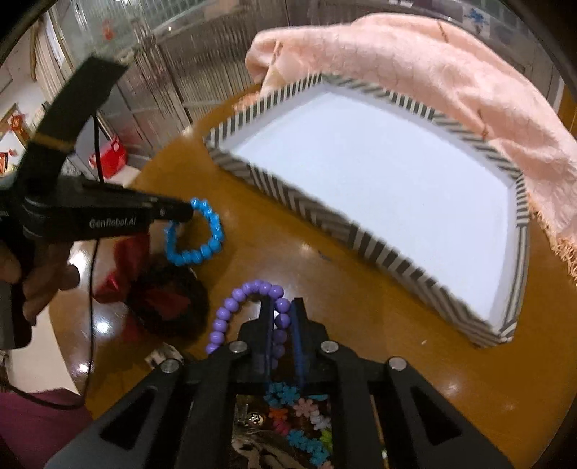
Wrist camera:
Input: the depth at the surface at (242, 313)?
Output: It's 15.3 centimeters away.
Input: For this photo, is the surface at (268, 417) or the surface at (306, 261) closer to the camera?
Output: Should be the surface at (268, 417).
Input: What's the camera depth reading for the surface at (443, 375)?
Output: 10.5 centimeters or so.
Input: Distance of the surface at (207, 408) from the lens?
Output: Maybe 4.8 centimeters.
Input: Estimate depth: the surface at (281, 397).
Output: About 11.1 centimeters from the camera.
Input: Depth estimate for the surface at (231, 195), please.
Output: That's 21.2 centimeters.
